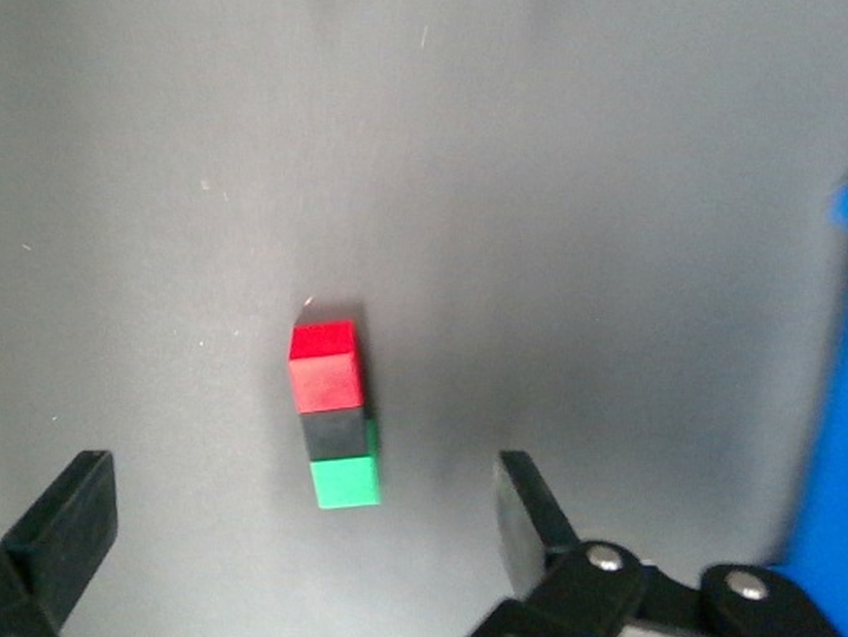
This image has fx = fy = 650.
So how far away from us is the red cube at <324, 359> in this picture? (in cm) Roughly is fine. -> I'd estimate 33 centimeters.
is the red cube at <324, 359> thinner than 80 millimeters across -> Yep
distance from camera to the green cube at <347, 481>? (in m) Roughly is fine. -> 0.36 meters from the camera.
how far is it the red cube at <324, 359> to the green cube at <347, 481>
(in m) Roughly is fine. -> Around 0.08 meters.
